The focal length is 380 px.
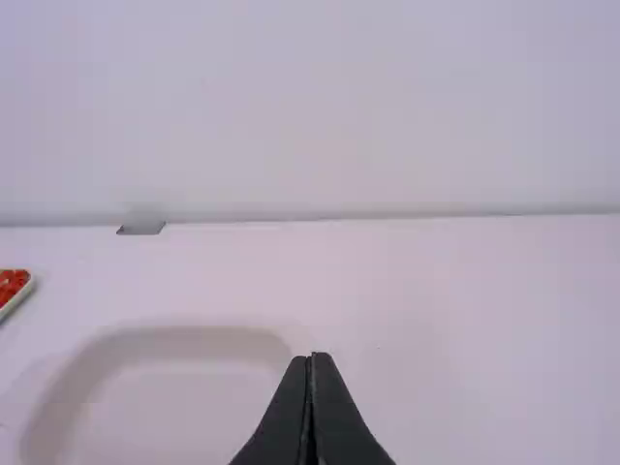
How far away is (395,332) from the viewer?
37.4 cm

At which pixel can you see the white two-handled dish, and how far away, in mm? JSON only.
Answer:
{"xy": [156, 388], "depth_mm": 317}

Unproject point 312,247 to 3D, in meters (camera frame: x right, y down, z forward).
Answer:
(0.002, 0.014, 0.513)

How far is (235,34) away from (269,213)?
0.252m

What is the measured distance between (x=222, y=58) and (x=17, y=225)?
425mm

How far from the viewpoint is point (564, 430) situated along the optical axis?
28.4 cm

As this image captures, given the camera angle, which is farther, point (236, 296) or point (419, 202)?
point (419, 202)

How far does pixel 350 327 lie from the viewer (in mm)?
382

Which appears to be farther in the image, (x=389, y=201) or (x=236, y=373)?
(x=389, y=201)

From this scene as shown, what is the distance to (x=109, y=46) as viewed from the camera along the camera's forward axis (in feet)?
1.575

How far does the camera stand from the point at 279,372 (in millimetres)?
327

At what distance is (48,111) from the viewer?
51.8 cm

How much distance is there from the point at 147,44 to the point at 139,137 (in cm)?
12.4

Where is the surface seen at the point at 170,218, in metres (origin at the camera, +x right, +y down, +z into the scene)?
(-0.221, -0.029, 0.598)

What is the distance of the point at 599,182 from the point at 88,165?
775 millimetres

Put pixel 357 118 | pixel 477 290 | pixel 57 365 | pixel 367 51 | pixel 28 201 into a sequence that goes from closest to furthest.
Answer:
1. pixel 57 365
2. pixel 477 290
3. pixel 367 51
4. pixel 357 118
5. pixel 28 201

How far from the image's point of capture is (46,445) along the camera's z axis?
0.275m

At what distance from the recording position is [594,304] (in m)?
0.406
